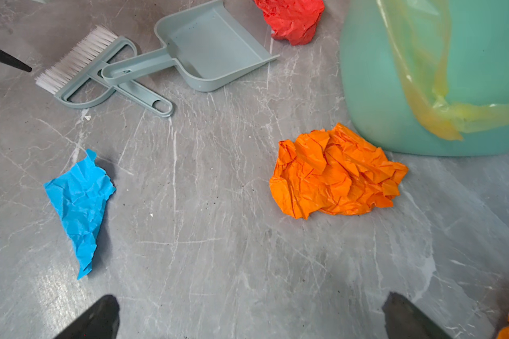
Is the dustpan near (213, 50) at a distance of less than 130 mm from the tips of the gripper fingers? Answer yes or no. no
Right or left: which way to slide the gripper toward the orange scrap near (336, 175)? right
how far to the red scrap near (290, 3) from gripper tips in each direction
[mm] Number only. Positive means right and up and forward. (61, 91, 359)
In gripper-forward terms, how far away is the orange scrap near (336, 175) from the tips (mm)? Number only. 157
